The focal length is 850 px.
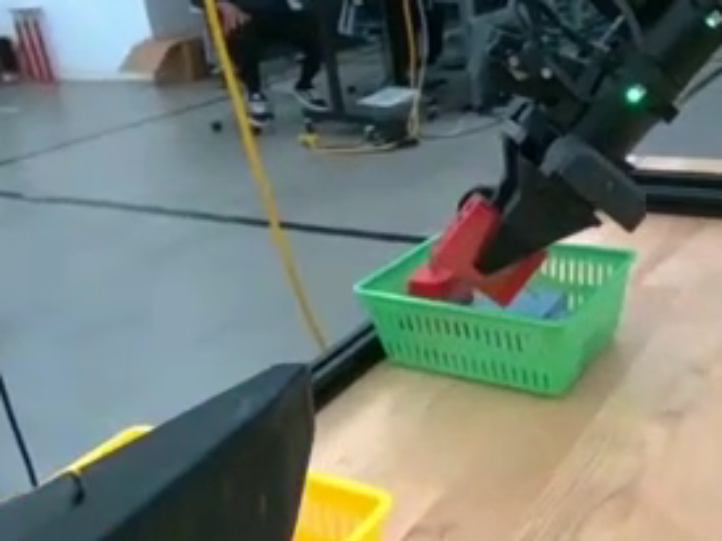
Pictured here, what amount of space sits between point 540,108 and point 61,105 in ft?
20.502

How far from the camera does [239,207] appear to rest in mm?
3894

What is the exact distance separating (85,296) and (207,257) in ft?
1.456

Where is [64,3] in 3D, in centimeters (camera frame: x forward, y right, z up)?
(642.0, -204.7, 189.2)

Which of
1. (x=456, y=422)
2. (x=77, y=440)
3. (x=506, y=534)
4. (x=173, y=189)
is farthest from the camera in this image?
(x=173, y=189)

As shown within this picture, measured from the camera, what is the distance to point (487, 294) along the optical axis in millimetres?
517

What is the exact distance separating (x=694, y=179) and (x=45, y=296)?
284.3 centimetres

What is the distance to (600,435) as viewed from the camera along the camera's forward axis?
0.455m

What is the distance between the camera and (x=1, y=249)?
151.22 inches

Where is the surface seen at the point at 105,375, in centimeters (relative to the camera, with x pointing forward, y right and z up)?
(257.9, -69.6, -29.2)

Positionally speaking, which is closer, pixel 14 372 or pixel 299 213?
pixel 14 372

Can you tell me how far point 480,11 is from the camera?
5.081 metres

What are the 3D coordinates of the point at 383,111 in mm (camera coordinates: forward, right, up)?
(4584, 134, 855)

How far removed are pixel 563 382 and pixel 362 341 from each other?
0.467 feet

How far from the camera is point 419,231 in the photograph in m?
3.293

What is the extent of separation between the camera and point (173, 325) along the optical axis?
2.840 meters

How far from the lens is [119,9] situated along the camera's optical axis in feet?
20.902

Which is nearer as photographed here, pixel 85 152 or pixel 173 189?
pixel 173 189

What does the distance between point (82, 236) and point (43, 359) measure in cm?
117.4

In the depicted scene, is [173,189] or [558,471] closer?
[558,471]

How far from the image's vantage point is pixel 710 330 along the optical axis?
536 millimetres

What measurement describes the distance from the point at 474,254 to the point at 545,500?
15.6 cm

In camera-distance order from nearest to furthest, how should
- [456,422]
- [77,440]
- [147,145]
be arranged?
[456,422], [77,440], [147,145]
